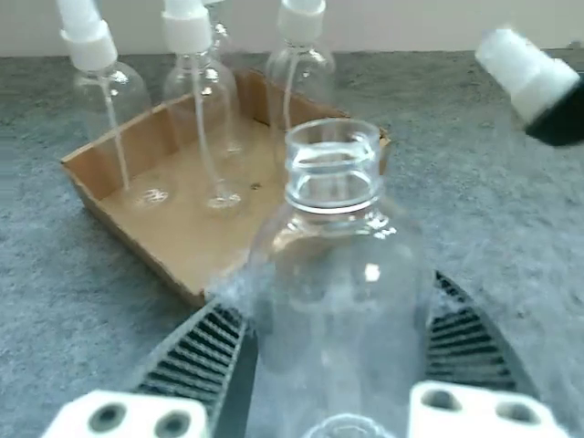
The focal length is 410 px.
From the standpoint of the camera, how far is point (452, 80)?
38.0cm

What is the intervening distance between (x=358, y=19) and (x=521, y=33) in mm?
156

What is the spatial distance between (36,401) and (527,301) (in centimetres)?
26.1

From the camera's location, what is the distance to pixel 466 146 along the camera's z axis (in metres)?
0.318

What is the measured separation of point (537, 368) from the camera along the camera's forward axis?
20.3 centimetres

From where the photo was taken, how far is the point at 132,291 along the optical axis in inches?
9.67

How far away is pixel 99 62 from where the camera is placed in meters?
0.213

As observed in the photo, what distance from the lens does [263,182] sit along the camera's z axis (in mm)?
300

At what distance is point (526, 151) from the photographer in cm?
31.0

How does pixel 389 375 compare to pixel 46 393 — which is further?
pixel 46 393

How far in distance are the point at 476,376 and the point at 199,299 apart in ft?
0.496

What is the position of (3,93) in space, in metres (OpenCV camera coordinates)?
(-0.284, -0.123, 0.406)

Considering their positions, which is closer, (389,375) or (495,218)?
(389,375)

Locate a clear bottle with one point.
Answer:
(333, 274)

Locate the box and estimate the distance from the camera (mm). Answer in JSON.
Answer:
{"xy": [174, 224], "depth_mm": 278}

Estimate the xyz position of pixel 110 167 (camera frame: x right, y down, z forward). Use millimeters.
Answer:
(-116, -32, 267)

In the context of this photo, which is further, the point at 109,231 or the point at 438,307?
the point at 109,231

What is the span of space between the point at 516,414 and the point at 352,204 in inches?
2.03

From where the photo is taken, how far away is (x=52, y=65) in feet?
1.444
